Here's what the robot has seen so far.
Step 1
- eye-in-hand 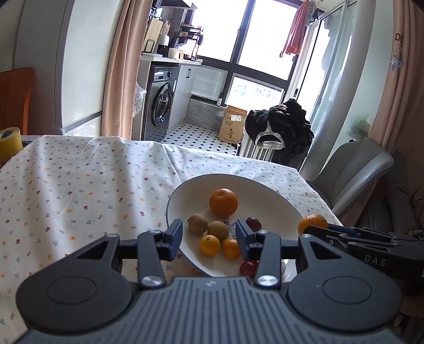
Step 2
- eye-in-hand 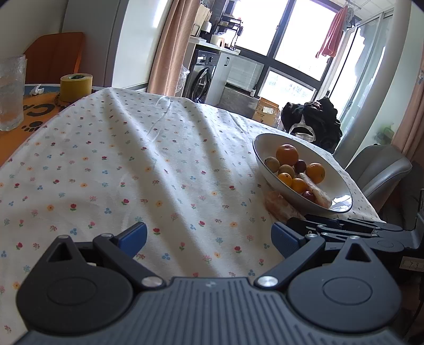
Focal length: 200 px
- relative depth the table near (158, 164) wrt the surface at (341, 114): -108.4 cm
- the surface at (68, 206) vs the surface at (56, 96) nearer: The surface at (68, 206)
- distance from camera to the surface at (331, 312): 3.9 cm
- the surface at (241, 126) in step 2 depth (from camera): 45.2 cm
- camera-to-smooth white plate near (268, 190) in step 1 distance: 32.7 cm
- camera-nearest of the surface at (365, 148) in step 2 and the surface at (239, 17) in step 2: The surface at (365, 148) in step 2
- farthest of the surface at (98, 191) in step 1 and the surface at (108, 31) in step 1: The surface at (108, 31) in step 1
